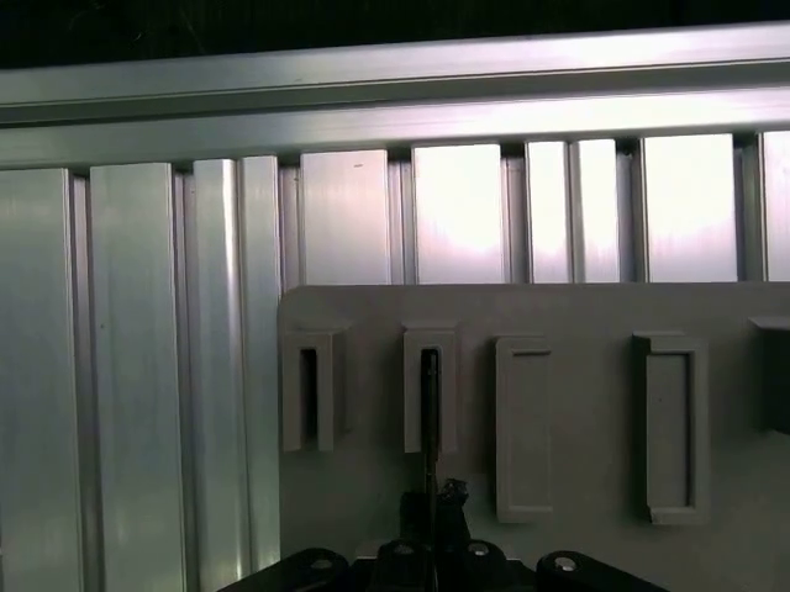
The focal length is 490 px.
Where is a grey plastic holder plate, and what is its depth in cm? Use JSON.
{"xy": [615, 416], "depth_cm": 16.2}
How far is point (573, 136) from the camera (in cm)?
17.1
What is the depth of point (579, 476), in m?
0.164
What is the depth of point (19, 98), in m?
0.178
